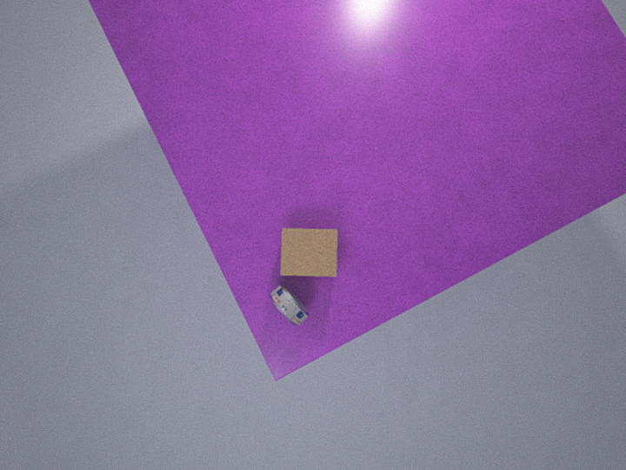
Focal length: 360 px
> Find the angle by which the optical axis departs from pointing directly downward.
6 degrees
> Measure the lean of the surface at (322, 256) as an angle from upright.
90 degrees
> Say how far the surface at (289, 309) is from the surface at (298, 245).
5 inches
